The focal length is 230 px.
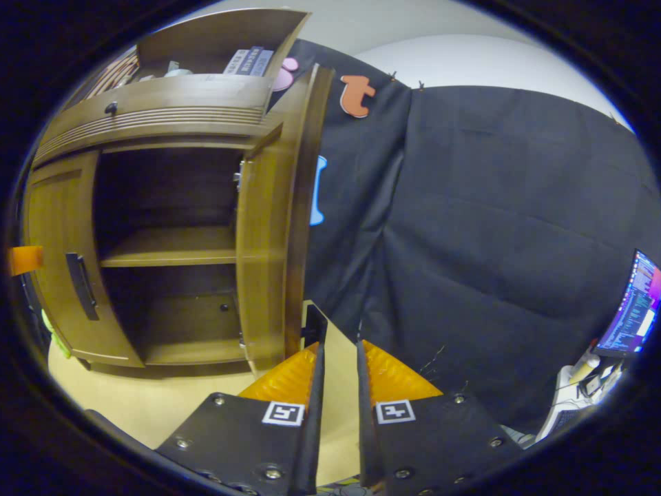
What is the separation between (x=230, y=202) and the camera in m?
0.639

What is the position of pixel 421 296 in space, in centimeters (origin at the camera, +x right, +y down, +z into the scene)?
(32.3, 19.6, 72.7)

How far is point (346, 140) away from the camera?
799 mm

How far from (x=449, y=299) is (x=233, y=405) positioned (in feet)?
2.451

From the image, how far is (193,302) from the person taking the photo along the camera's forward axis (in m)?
0.639

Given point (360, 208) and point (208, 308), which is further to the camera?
point (360, 208)

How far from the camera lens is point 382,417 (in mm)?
59

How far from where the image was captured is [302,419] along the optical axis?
6.0 cm

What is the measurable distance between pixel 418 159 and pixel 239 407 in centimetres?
96.7

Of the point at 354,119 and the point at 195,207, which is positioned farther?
the point at 354,119

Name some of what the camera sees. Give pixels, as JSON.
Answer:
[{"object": "lit monitor", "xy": [634, 303]}]

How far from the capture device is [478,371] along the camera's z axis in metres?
0.517

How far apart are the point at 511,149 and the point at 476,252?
0.452m

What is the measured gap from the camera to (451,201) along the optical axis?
68.4 cm

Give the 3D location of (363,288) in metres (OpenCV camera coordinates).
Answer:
(0.144, 0.198, 0.936)

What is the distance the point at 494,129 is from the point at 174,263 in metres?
1.062

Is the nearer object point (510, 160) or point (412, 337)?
point (510, 160)

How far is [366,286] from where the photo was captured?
0.935 metres
